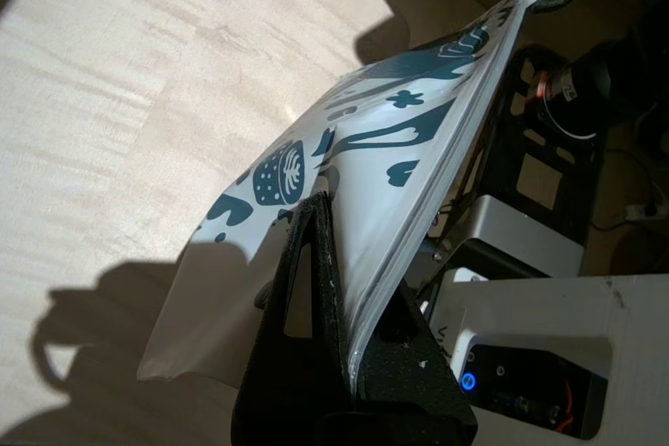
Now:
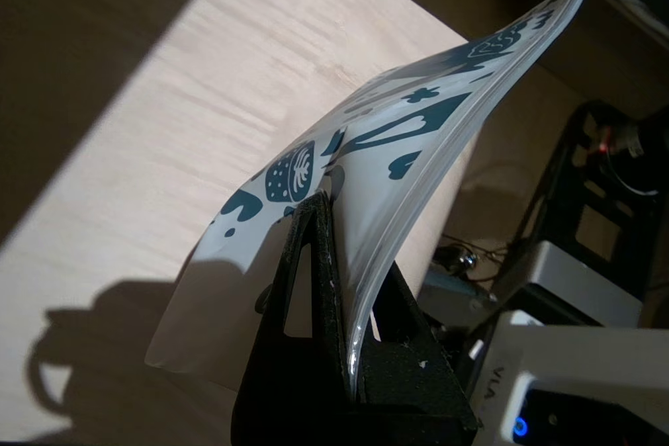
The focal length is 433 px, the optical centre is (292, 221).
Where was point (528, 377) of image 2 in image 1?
[469, 334]
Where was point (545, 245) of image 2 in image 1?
[485, 199]
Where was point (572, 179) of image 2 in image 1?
[511, 129]
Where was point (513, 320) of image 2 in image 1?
[456, 278]
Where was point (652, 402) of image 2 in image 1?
[578, 350]
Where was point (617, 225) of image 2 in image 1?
[559, 171]
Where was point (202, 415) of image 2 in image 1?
[89, 422]
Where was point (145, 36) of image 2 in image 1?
out of view
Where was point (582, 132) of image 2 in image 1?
[520, 79]
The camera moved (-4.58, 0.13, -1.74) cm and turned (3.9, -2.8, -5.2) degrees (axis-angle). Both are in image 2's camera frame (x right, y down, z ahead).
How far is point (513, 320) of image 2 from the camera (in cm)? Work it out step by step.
In image 1: (456, 278)
Lens distortion: small
Corrected for the turn = (456, 278) rotated by (-3.9, 2.8, 5.2) degrees = (475, 326)
Parallax in x = 475 - 513 = -38 px
Pixels from centre = 475 - 292 = 183 px
Depth = (focal length * move right - pixels from centre * move ahead) / parallax = (433 * (-4.58) - 183 * (-1.74)) / (-38) = (-1983.14 - (-318.42)) / (-38) = -1664.72 / (-38) = 43.8 cm
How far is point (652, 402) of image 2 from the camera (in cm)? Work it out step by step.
In image 1: (578, 350)
Lens distortion: small
Corrected for the turn = (578, 350) rotated by (-3.9, 2.8, 5.2) degrees = (602, 416)
Parallax in x = 602 - 652 = -50 px
Pixels from centre = 602 - 292 = 310 px
Depth = (focal length * move right - pixels from centre * move ahead) / parallax = (433 * (-4.58) - 310 * (-1.74)) / (-50) = (-1983.14 - (-539.4)) / (-50) = -1443.74 / (-50) = 28.9 cm
